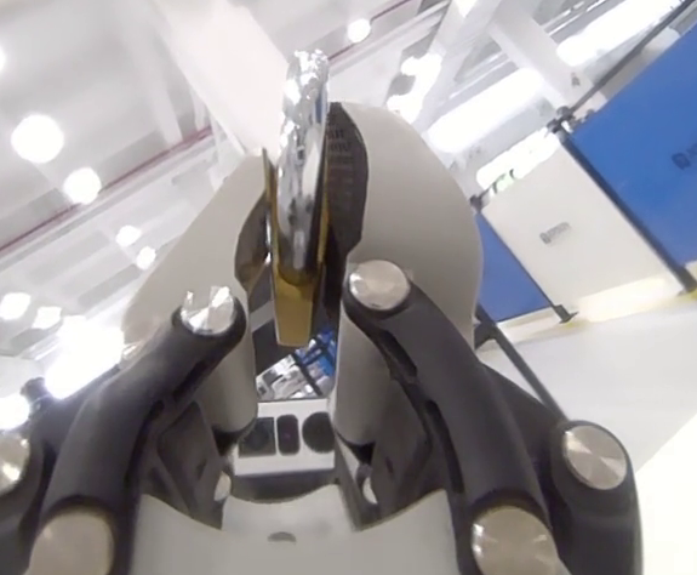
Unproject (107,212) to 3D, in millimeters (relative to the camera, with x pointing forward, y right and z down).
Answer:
(4902, -2105, -611)

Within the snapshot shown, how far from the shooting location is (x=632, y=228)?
137.00 inches

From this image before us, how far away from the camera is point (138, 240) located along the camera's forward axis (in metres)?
5.707

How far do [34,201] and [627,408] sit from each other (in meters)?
4.082

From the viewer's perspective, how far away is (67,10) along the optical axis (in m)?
2.744

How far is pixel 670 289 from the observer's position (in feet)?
11.640

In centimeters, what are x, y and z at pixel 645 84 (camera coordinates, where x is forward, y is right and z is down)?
(284.3, 148.5, -99.4)

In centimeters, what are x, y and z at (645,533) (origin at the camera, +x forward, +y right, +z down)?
(59.3, 27.0, 22.2)

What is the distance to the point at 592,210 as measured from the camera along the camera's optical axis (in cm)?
365.4

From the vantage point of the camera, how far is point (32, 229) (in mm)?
4573

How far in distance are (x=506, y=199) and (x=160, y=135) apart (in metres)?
2.694

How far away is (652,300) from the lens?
3.702 m

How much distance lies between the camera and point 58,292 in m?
5.710

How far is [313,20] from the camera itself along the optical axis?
13.366 feet
